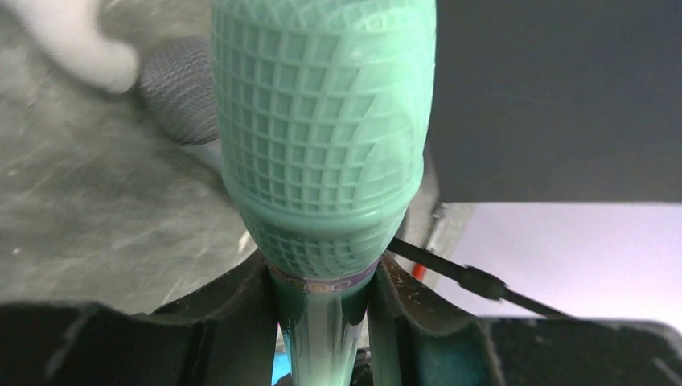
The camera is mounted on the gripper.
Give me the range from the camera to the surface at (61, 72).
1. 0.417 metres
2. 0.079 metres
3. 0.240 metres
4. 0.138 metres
4
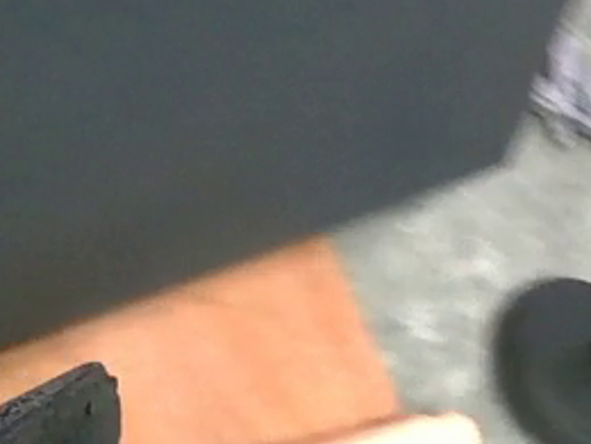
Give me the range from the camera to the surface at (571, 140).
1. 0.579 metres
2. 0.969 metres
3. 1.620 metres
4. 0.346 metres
1
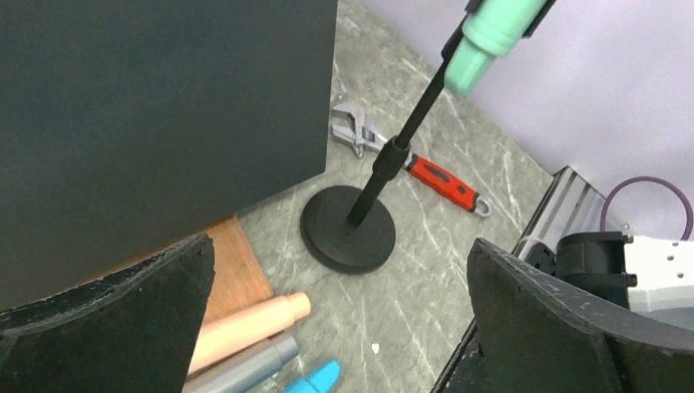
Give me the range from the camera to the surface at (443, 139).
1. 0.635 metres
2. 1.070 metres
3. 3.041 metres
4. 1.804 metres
1
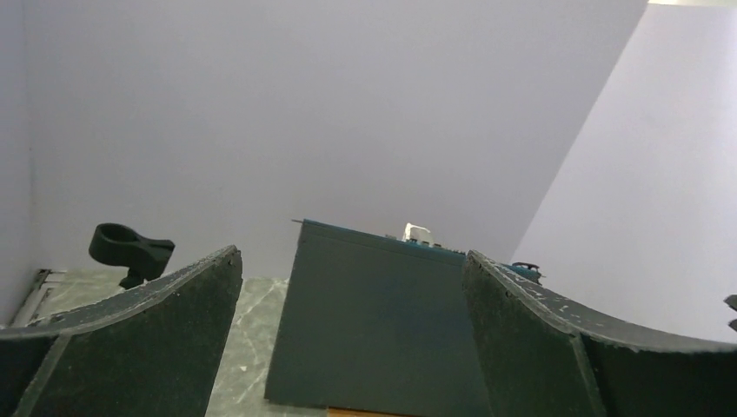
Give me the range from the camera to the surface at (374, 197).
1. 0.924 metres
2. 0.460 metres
1
